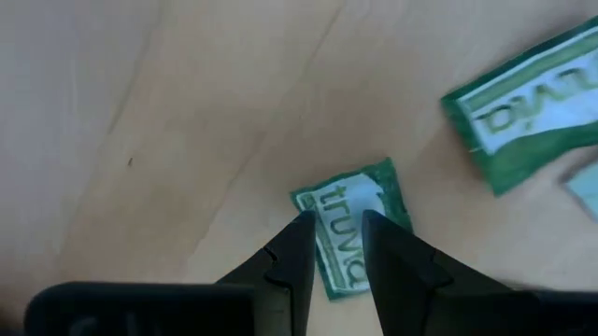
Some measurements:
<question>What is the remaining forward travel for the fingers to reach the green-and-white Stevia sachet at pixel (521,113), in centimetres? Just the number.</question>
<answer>0.8</answer>
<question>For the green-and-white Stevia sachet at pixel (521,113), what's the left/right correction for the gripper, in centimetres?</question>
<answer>6.6 right</answer>
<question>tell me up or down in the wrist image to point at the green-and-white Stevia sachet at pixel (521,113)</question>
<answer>up</answer>
